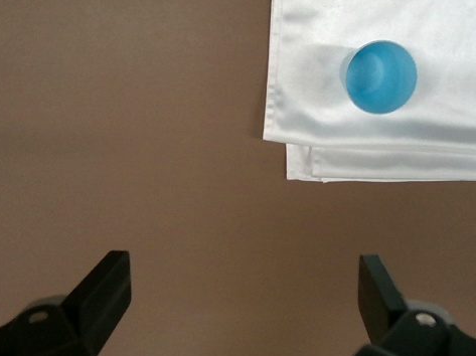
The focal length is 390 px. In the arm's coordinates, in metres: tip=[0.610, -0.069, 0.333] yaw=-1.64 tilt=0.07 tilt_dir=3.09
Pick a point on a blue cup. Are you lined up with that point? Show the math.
Blue cup: pixel (381, 70)
Where the gripper would land: (261, 134)
Gap right in the picture ≈ 0.149 m
Gap up in the picture ≈ 0.073 m
Picture right, in the arm's axes = (cos(yaw), sin(yaw)) = (cos(-1.64), sin(-1.64)) = (-0.069, -0.998)
Picture up, in the arm's axes = (-sin(yaw), cos(yaw)) = (0.998, -0.069)
Move = gap right · picture right + gap up · picture up = 0.149 · (-0.069, -0.998) + 0.073 · (0.998, -0.069) = (0.063, -0.154) m
Goal = tip + move = (0.610, -0.069) + (0.063, -0.154) = (0.673, -0.223) m
Length of the move = √(0.063² + (-0.154)²) = 0.166 m
Lined up (within 0.02 m)? 0.166 ≥ 0.02, so no
